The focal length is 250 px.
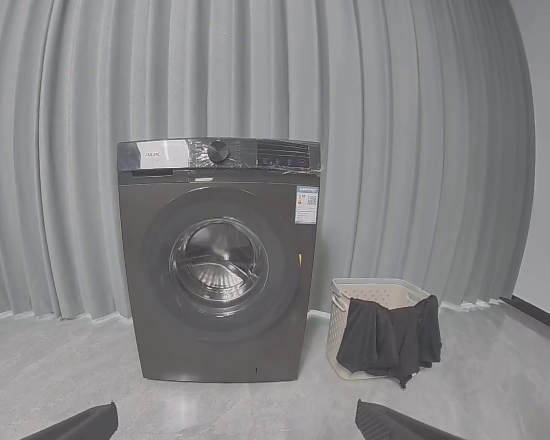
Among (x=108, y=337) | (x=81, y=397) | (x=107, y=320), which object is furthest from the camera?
(x=107, y=320)

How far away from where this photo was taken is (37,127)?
3.193 feet

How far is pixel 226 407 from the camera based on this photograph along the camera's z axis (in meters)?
0.694

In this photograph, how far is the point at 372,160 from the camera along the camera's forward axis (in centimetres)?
143.4

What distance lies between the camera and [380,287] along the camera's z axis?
3.687 feet

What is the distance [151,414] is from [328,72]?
177.9cm

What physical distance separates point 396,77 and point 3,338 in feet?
8.841

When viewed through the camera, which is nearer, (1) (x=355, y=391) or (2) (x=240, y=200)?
(2) (x=240, y=200)

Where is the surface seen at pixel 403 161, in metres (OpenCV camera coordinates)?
(0.756, -0.363, 1.470)

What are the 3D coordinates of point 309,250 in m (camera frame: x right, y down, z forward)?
(0.108, 0.094, 0.798)

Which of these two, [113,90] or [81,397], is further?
[113,90]

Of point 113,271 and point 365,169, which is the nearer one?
point 113,271

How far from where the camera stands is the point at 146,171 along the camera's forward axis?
683 mm

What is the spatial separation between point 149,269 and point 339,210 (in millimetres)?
1044

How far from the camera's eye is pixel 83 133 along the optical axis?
1.086 metres

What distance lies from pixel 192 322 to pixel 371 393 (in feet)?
2.419

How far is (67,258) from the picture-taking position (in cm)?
111.8

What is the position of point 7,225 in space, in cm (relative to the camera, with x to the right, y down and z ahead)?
(-151.8, -6.4, 99.3)

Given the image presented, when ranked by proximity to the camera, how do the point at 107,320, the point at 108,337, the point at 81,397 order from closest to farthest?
the point at 81,397, the point at 108,337, the point at 107,320

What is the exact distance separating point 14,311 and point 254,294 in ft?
5.192

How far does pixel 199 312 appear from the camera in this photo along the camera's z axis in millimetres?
754

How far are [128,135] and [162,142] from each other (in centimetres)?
67.7

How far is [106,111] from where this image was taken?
1.075m
